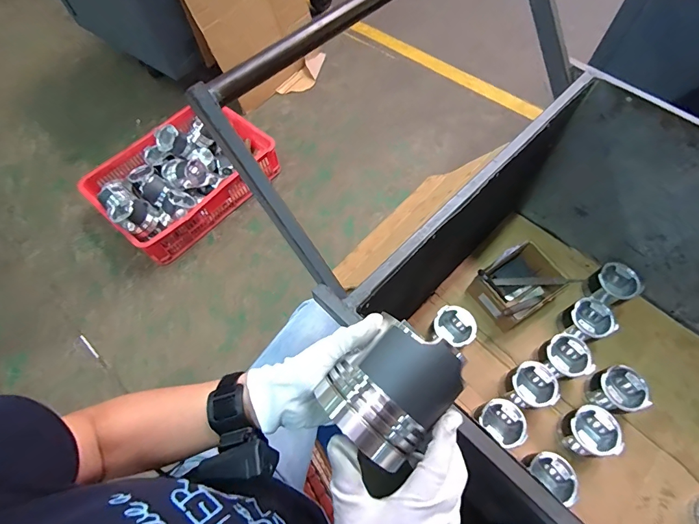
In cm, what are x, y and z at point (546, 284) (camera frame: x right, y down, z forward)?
(50.9, 5.8, 96.7)

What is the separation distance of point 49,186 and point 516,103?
1.92 metres

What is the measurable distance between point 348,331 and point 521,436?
0.65 meters

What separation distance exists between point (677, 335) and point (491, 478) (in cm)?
60.1

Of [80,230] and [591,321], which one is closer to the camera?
[591,321]

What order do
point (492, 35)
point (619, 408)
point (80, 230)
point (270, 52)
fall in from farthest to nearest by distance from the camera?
point (492, 35) → point (80, 230) → point (619, 408) → point (270, 52)

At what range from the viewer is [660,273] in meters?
0.92

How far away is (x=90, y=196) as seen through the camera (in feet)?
4.19

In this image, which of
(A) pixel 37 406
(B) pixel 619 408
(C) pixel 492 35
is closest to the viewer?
(A) pixel 37 406

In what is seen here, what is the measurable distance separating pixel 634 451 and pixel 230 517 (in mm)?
957

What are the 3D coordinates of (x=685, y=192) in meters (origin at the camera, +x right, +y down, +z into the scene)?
(0.685, -0.143, 0.765)

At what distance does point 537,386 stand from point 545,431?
120 mm

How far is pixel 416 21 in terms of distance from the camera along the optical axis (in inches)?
82.00

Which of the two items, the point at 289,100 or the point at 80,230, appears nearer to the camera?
the point at 80,230

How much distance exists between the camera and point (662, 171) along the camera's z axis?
0.77 meters

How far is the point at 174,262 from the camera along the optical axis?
4.365 ft

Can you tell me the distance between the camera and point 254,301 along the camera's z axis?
1.26m

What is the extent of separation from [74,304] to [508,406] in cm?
140.5

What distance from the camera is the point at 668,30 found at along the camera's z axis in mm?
997

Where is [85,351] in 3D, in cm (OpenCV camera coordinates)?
(-83.8, 28.4, 119.3)

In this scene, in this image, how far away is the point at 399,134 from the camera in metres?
1.61

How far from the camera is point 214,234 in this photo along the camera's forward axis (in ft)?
4.59
